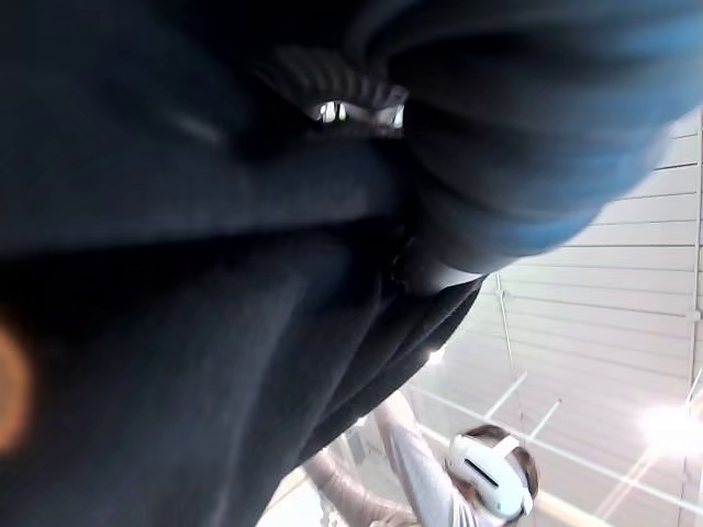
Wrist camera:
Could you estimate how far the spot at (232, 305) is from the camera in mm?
82 mm

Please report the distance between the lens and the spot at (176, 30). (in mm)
71 mm

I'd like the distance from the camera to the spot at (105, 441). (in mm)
69 mm

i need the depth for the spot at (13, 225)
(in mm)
67 mm

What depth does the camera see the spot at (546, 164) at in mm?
76 mm

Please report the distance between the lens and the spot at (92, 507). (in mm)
66 mm

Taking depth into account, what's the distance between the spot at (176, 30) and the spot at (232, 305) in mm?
60 mm

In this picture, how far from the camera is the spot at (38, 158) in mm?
72 mm

